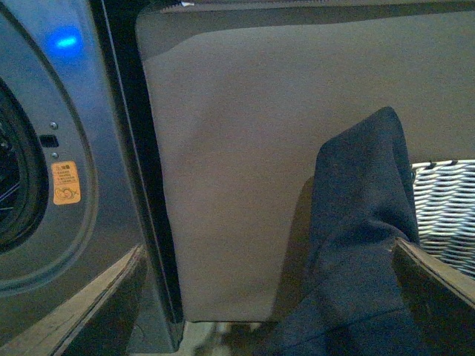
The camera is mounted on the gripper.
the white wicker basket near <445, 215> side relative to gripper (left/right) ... Right
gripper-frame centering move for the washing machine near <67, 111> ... 20.1 centimetres to the left, 2.8 centimetres down
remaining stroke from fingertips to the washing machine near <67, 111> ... 25.1 centimetres
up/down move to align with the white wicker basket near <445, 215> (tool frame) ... 17.2 centimetres down
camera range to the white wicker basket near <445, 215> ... 40.2 centimetres
